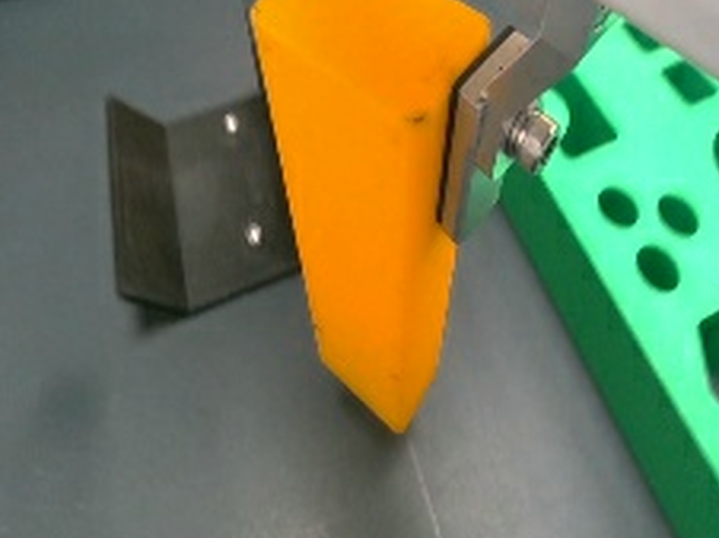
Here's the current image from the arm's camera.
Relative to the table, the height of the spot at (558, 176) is 4.9 cm.
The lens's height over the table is 26.2 cm.
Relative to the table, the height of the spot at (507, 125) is 17.7 cm.
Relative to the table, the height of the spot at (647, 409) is 3.0 cm.
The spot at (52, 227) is 0.0 cm above the table.
